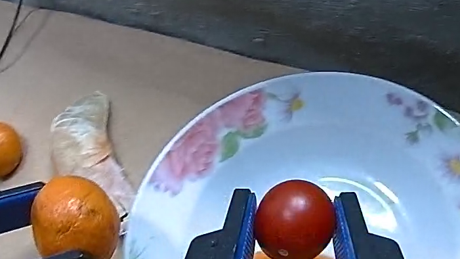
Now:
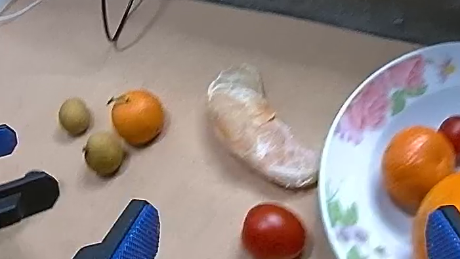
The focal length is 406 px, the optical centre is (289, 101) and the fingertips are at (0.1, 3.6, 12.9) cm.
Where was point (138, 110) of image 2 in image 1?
out of view
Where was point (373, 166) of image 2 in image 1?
[190, 222]
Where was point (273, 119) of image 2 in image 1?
[106, 159]
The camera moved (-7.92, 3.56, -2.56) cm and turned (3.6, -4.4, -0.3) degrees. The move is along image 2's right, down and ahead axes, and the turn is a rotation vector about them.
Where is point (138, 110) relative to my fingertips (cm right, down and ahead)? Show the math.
In image 1: out of view, so can't triangulate
Depth ≈ 24.8 cm
Right of the camera ≈ -9.7 cm
Down from the camera ≈ 0.6 cm
Offset = (right, down, depth) - fingertips = (-9.7, 0.6, 24.8) - (0.1, 3.6, 12.9) = (-9.8, -3.0, 11.9) cm
Would the fingertips close on that exact spot? no
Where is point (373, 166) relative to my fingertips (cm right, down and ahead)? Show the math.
In image 1: (190, 222)
Lens distortion: small
With the camera's turn undone = (190, 222) rotated by (-3.6, 4.4, 0.3) degrees = (220, 248)
Disparity in x = 220 - 373 = -153 px
Pixels from centre = 220 - 289 = -69 px
Depth = (focal length × move right - pixels from centre × move ahead) / disparity = (406 × (-7.92) - (-69) × (-2.56)) / (-153) = (-3215.52 - 176.64) / (-153) = -3392.16 / (-153) = 22.2 cm
Right of the camera ≈ 4.7 cm
Down from the camera ≈ 3.7 cm
Offset = (right, down, depth) - fingertips = (4.7, 3.7, 22.2) - (0.1, 3.6, 12.9) = (4.6, 0.1, 9.3) cm
Would the fingertips close on that exact spot? no
